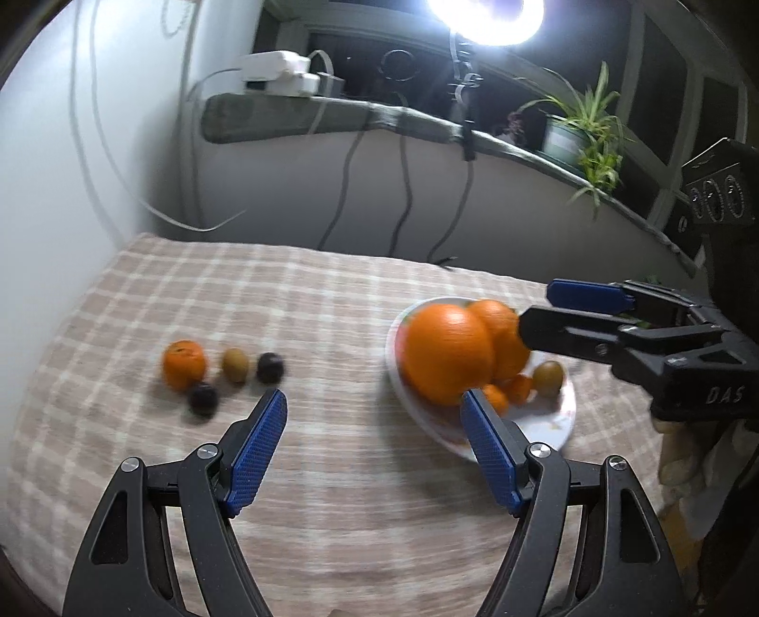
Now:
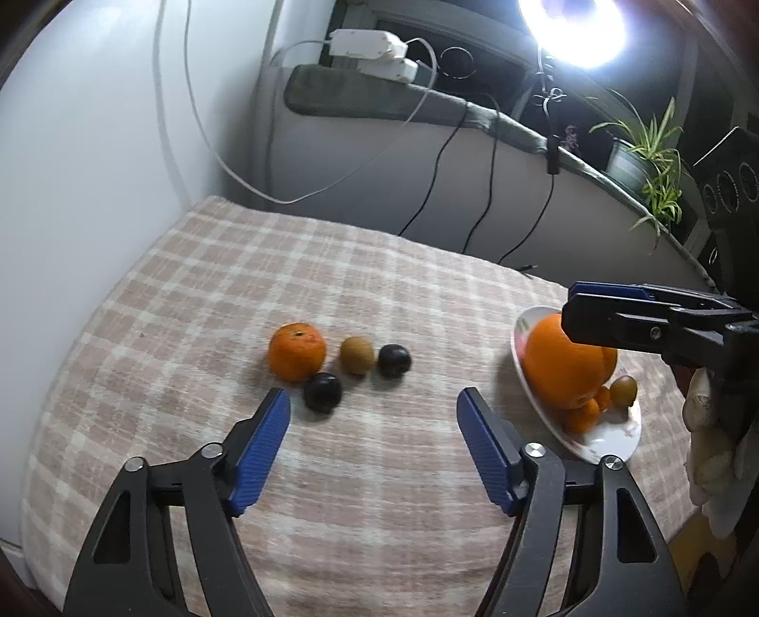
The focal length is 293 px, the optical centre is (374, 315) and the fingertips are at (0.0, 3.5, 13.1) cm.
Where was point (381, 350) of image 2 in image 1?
[260, 359]
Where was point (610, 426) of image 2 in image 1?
[534, 418]
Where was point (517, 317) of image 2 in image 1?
[409, 312]
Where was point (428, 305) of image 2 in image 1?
[319, 312]
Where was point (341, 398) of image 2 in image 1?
[219, 404]
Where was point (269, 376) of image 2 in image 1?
[167, 388]
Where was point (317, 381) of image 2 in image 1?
[195, 390]
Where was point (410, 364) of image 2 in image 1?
[283, 370]
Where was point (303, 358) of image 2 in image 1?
[182, 370]
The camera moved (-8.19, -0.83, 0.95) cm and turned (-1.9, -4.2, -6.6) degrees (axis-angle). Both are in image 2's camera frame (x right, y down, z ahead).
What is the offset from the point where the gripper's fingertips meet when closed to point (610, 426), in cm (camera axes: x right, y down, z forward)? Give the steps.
Match in image 1: (534, 418)
Lens distortion: too large to triangulate
Estimated depth: about 19.3 cm
Right of the camera: about 22.3 cm
Down from the camera: about 10.4 cm
From the fingertips = (right, down, depth) - fingertips = (22.3, 10.4, 19.3) - (0.0, 3.5, 13.1) = (22.3, 6.9, 6.2) cm
Would the fingertips close on that exact spot? no
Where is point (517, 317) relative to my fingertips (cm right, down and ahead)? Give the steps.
Match in image 1: (409, 312)
Lens distortion: too large to triangulate
Estimated depth: about 23.9 cm
Right of the camera: about 12.8 cm
Down from the camera: about 0.2 cm
From the fingertips = (right, down, depth) - fingertips = (12.8, 0.2, 23.9) - (0.0, 3.5, 13.1) = (12.8, -3.3, 10.8) cm
Would the fingertips close on that exact spot? no
